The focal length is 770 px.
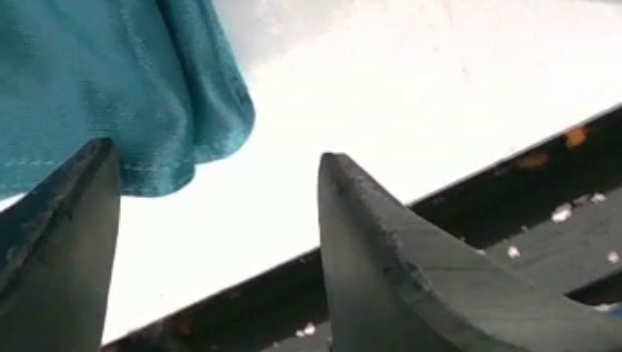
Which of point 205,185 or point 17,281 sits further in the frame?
point 205,185

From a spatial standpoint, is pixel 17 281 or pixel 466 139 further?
pixel 466 139

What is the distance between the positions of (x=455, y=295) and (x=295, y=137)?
10.6 centimetres

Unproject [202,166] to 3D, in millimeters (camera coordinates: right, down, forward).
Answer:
(-26, -3, 183)

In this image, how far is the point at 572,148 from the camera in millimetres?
226

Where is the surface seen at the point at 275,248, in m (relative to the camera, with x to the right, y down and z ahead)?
(-0.010, 0.019, 0.209)

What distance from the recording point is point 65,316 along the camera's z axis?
10.1 centimetres

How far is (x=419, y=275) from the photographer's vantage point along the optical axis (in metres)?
0.090

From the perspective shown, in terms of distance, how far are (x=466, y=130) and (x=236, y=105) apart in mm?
65

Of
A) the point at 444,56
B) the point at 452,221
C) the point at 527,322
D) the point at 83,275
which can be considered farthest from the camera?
the point at 452,221

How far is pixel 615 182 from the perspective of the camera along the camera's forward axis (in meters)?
0.235

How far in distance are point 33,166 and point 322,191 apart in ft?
0.220

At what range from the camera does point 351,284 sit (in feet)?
0.358

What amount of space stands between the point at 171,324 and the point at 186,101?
80 millimetres

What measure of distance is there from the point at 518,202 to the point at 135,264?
0.360ft

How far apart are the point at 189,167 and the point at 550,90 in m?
0.095

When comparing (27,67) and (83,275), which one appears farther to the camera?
(27,67)

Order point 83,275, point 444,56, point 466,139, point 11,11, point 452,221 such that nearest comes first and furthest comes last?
point 83,275 < point 11,11 < point 444,56 < point 466,139 < point 452,221

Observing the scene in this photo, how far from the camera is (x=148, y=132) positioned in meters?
0.167

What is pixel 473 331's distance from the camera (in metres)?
0.070

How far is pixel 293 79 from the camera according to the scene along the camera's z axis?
0.575 feet

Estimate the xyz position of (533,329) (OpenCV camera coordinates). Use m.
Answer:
(0.019, 0.013, 0.070)

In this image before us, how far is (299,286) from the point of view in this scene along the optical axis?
0.736ft
